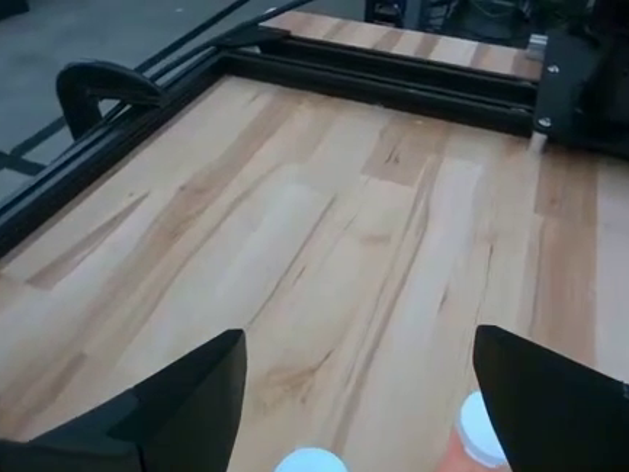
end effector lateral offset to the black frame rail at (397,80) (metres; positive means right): +0.070
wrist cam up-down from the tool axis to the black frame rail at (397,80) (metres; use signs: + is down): -0.070
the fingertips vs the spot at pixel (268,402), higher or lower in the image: higher
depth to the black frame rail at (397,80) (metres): 0.460
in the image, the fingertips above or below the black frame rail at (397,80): below
